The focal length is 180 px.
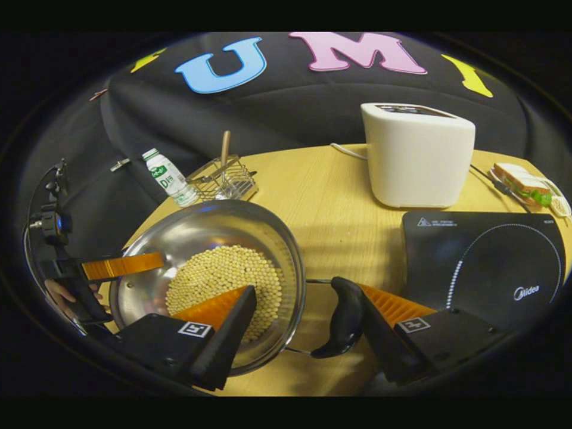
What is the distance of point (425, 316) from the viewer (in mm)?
56

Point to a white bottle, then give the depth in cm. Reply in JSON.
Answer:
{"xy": [169, 176], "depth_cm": 37.4}

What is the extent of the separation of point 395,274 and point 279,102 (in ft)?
2.061

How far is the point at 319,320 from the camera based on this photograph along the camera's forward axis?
5.63 inches

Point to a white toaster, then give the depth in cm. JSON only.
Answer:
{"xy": [417, 154], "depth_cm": 14.1}

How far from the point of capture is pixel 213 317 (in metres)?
0.083

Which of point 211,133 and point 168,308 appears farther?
point 211,133

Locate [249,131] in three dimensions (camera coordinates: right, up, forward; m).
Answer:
(-0.146, 0.365, 0.615)

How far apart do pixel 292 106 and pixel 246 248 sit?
0.555 metres

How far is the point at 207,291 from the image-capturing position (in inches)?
7.17

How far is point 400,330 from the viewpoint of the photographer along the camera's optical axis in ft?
0.174

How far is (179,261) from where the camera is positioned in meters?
0.222

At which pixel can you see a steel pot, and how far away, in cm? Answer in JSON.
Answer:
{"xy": [214, 232], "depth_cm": 22.7}

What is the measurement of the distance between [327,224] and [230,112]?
0.657m

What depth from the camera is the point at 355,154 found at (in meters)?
0.387

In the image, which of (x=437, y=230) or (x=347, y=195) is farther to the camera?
(x=347, y=195)

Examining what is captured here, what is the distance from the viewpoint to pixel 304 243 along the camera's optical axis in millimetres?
232

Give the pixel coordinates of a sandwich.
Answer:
(527, 187)

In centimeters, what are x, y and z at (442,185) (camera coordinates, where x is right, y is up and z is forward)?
(18.9, 4.7, 15.0)

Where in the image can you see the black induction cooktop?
(482, 268)

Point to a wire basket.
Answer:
(223, 176)

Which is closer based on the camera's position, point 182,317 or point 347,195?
point 182,317

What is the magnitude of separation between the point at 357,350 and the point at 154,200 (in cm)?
117.0
